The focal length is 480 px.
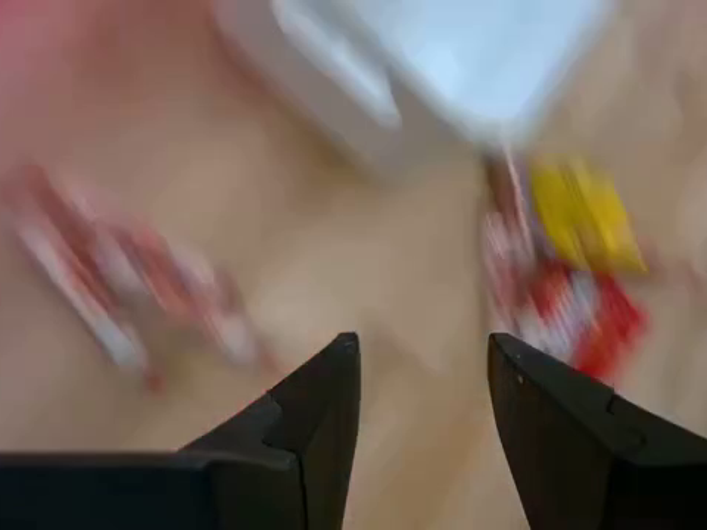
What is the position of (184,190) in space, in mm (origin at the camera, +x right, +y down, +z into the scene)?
(-70, -31, 202)

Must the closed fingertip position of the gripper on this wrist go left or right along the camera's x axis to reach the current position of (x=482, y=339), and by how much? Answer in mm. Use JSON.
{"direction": "right", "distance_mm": 50}

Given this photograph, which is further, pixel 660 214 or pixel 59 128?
pixel 660 214

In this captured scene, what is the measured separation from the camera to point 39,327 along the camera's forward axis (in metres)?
0.179

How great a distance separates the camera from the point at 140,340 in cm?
19.0

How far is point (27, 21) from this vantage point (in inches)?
7.48

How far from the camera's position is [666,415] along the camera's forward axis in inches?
11.20

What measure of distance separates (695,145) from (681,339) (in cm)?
14.3

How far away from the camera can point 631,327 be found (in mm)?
270

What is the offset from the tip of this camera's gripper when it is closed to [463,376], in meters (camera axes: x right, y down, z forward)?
(0.039, 0.036, 0.129)

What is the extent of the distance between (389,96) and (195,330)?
4.65 inches

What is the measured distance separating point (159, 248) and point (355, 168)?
95 mm

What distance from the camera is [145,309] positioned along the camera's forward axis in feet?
0.627

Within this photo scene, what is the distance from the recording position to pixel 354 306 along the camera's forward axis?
222mm

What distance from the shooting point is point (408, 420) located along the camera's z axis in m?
0.225

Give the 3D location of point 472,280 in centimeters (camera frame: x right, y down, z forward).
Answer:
(6.2, 0.8, 24.6)

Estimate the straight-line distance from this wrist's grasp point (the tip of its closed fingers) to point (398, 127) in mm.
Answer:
105

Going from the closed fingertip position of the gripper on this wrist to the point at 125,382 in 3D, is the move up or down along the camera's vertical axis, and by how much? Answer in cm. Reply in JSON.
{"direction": "down", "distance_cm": 2.5}

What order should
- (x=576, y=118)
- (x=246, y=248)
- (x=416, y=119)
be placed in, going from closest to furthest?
(x=416, y=119)
(x=246, y=248)
(x=576, y=118)

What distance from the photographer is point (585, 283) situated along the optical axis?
0.262 meters

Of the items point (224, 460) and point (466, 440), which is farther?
point (466, 440)

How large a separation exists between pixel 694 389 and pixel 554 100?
0.208 m

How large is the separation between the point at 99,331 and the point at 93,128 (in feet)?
0.261

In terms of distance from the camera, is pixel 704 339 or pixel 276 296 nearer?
pixel 276 296

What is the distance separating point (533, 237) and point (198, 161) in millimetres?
169

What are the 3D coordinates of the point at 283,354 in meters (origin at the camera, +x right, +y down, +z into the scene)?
(-0.030, 0.039, 0.208)

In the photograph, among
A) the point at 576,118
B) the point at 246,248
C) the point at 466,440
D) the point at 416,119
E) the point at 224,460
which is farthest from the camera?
the point at 576,118
